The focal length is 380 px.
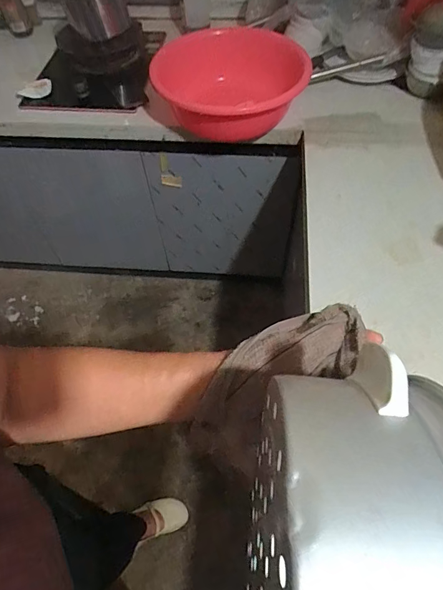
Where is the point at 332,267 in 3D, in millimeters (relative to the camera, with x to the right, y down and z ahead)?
(201, -49, 696)

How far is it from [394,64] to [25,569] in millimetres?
1157

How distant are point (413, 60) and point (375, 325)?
27.12 inches

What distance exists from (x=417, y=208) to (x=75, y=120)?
0.816 m

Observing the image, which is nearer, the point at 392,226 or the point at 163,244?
the point at 392,226

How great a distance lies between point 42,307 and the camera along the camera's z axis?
5.159 feet

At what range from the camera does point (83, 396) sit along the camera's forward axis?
34.1cm

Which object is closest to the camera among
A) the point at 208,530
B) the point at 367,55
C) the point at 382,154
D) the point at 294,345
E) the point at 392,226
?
the point at 294,345

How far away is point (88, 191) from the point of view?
123.1 cm

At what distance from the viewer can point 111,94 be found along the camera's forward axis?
3.822ft

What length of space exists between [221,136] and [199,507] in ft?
3.464

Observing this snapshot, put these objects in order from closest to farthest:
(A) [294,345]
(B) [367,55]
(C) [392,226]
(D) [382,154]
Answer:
(A) [294,345], (C) [392,226], (D) [382,154], (B) [367,55]

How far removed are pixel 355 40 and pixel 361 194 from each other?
0.449m

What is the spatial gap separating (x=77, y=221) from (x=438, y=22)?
1164mm

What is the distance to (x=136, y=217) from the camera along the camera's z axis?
1.317 meters

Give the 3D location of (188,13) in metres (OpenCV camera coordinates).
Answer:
(-0.092, -0.791, 1.081)

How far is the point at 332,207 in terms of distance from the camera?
2.564 feet

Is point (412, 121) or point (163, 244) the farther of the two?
point (163, 244)

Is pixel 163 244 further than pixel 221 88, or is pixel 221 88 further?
pixel 163 244

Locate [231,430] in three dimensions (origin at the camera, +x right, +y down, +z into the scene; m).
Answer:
(0.010, 0.129, 0.368)

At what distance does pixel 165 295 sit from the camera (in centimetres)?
157.4

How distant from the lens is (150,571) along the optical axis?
1086 millimetres

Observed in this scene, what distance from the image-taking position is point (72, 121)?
0.945 meters
